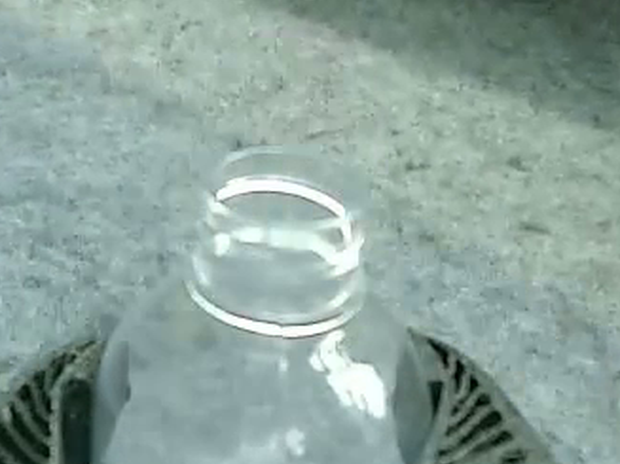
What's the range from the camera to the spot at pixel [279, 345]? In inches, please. Depth: 4.6 inches.
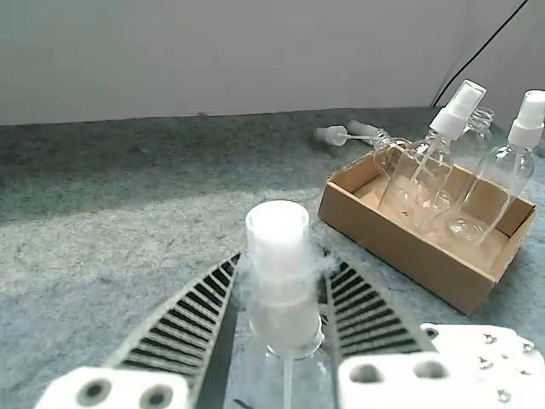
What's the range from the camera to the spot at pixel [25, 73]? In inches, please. Depth: 15.0 inches.
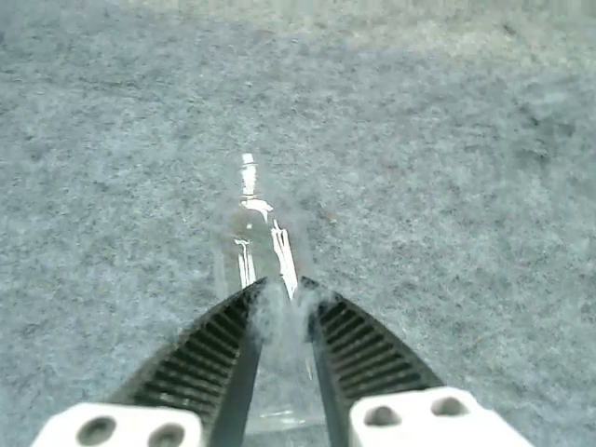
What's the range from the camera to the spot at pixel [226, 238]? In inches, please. Depth: 8.0 inches.
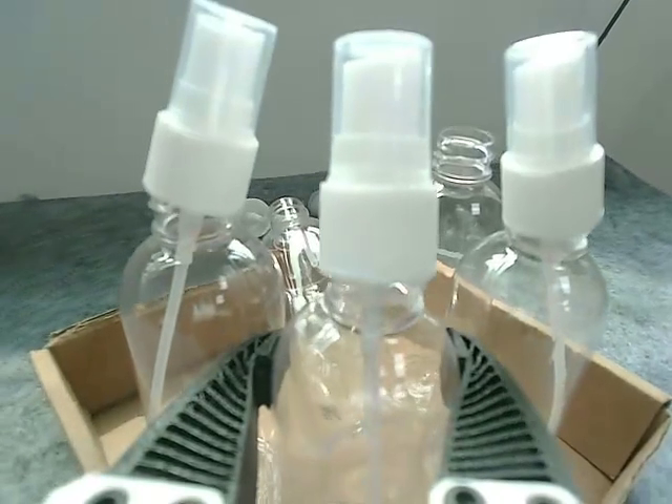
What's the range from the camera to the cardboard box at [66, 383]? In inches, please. Depth: 6.4 inches.
